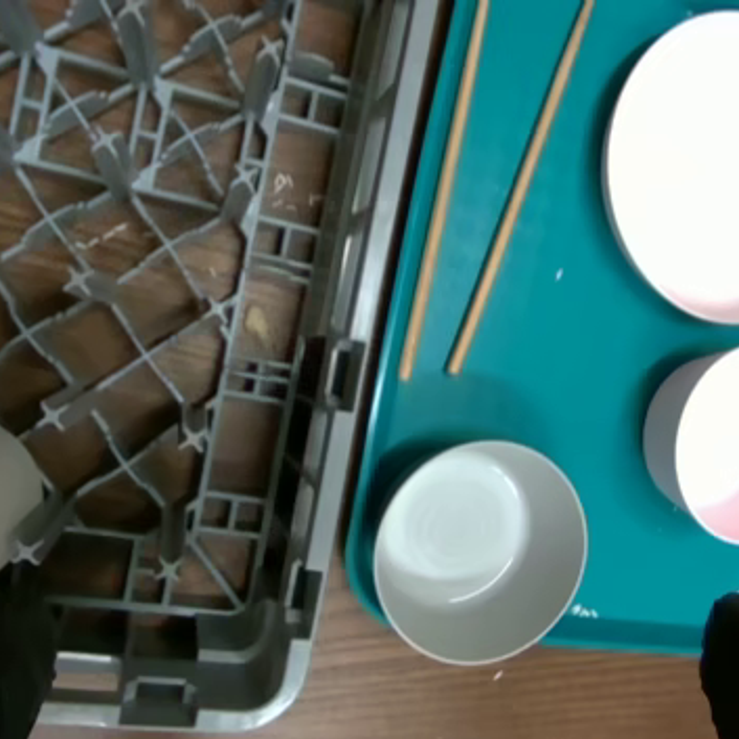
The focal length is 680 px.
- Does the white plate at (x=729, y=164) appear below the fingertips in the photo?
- No.
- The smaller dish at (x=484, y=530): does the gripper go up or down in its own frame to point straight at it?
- Down.
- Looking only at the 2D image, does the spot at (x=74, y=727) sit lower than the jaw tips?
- Yes.
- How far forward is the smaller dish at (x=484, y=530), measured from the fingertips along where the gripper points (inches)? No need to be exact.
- Around 10 inches.
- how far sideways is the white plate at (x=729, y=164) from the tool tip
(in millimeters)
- Right: 219 millimeters.
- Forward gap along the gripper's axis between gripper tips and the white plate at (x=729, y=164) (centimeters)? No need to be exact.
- Around 37 centimeters.
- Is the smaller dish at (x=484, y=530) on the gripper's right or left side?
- Right.
